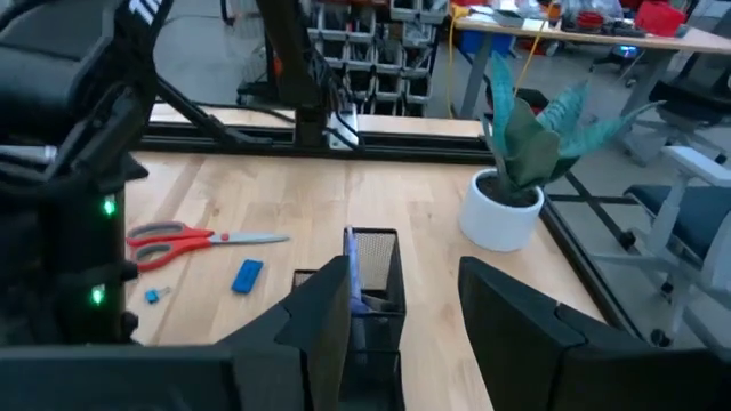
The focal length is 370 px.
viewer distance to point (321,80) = 22 in
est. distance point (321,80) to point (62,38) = 15 in
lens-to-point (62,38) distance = 7 in
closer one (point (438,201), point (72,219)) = Point (72,219)
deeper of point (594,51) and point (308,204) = Point (594,51)
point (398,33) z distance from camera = 81 in
